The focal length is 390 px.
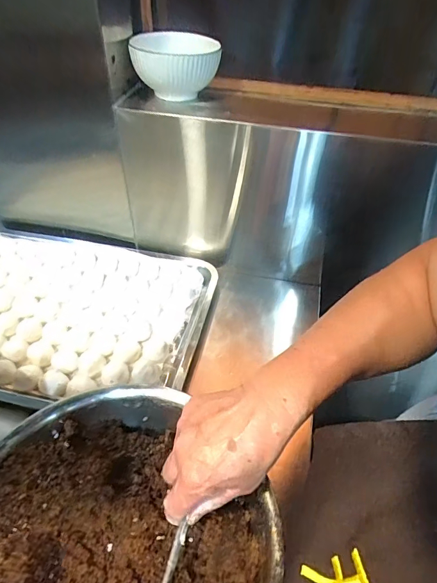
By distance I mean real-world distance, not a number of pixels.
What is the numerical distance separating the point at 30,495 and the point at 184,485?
0.490 feet

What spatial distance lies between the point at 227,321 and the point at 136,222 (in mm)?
228

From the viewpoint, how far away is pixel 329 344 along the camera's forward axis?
290 millimetres

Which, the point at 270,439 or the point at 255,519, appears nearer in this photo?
the point at 270,439

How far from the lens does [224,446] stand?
262 mm

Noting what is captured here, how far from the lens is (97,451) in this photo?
360mm

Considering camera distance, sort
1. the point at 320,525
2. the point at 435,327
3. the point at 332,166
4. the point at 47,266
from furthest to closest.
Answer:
the point at 47,266
the point at 332,166
the point at 435,327
the point at 320,525

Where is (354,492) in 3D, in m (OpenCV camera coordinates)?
(0.064, 0.096, 0.184)

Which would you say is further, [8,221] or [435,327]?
[8,221]

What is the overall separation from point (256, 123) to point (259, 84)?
0.393ft

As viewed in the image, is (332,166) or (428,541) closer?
(428,541)

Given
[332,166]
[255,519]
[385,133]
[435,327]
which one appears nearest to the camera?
[435,327]

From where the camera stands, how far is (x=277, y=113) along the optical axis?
564 millimetres

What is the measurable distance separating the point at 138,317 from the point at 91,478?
263mm

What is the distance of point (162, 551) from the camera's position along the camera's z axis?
0.314 m

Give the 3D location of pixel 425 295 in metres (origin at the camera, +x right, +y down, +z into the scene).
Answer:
(0.158, 0.003, 0.297)

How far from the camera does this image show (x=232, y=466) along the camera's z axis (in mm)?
259

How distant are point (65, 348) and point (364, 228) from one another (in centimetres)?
44.7

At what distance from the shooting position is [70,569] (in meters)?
0.301

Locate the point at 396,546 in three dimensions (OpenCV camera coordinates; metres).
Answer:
(0.072, 0.103, 0.157)

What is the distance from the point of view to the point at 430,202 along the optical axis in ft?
1.729

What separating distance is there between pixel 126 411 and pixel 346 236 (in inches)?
15.15

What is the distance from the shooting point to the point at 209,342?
55.3 cm
